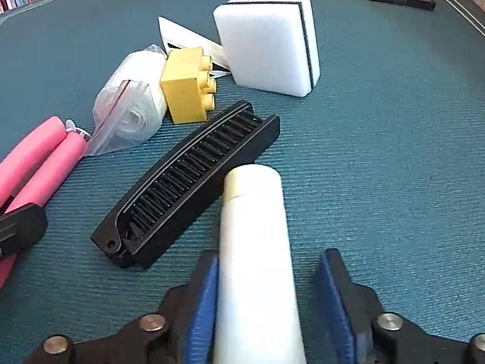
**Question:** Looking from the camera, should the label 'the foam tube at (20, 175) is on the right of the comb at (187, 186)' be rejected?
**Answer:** Yes

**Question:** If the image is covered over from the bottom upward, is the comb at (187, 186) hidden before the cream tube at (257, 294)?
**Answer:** No

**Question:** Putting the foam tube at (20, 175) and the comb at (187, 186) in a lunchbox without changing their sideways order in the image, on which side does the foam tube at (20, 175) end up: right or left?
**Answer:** Left

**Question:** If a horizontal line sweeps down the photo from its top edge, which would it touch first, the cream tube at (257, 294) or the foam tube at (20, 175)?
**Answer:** The foam tube

